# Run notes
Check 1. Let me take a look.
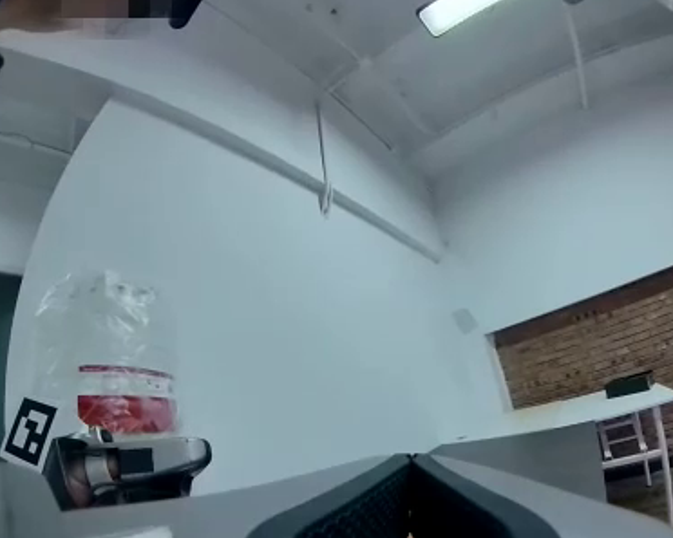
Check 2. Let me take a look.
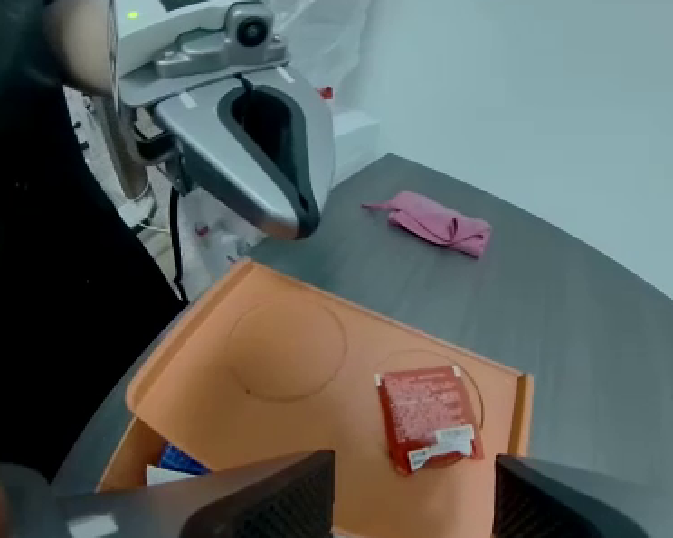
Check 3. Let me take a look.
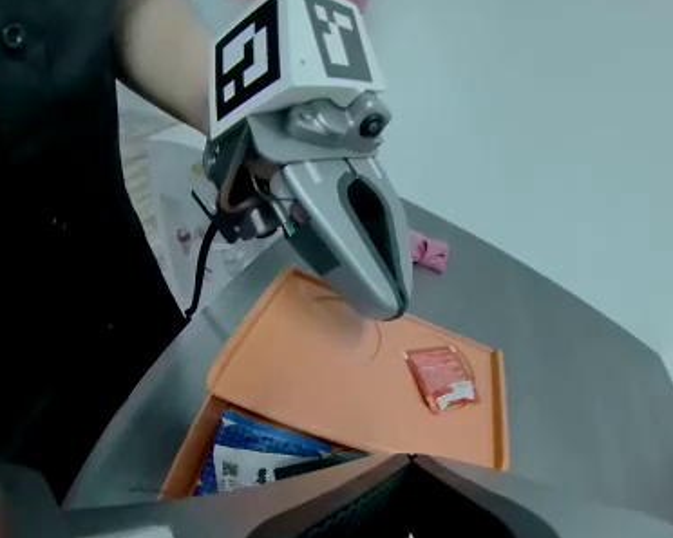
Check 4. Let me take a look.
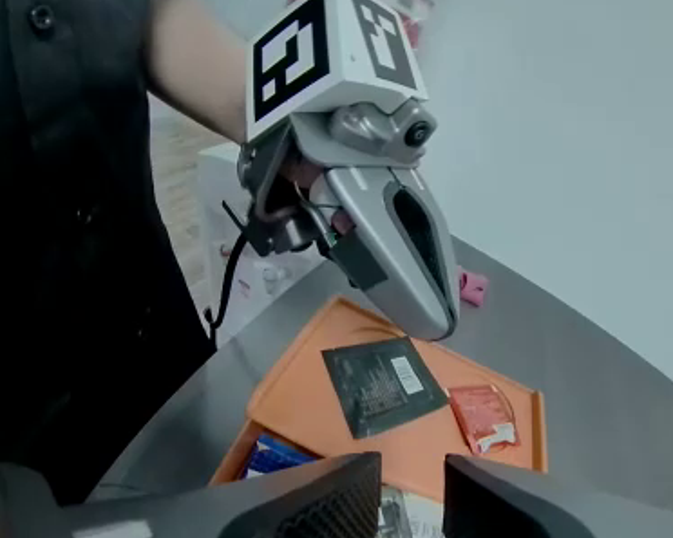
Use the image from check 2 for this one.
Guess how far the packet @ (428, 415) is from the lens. 137 mm
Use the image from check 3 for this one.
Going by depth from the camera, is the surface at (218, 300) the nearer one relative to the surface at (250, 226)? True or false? false
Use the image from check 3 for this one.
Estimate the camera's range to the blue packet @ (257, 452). 194 mm
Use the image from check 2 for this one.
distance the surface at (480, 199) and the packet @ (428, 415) 479 mm
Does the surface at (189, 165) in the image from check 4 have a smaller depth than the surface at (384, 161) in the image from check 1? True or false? false
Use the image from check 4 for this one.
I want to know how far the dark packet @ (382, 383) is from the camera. 206 mm
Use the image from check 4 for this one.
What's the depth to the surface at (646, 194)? 349 mm
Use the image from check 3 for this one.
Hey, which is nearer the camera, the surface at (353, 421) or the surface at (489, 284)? the surface at (353, 421)
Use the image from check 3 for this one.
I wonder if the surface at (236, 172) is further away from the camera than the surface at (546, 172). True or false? false
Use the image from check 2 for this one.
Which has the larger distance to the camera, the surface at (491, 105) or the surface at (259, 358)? the surface at (491, 105)
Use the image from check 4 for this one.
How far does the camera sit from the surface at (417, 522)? 156 mm
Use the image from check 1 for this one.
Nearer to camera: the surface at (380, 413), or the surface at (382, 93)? the surface at (380, 413)
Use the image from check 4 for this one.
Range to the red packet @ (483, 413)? 184 mm
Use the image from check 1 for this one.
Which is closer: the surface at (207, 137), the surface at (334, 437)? the surface at (334, 437)
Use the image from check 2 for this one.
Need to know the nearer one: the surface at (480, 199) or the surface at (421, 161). the surface at (480, 199)
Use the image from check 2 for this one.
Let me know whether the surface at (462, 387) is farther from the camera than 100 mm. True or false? true
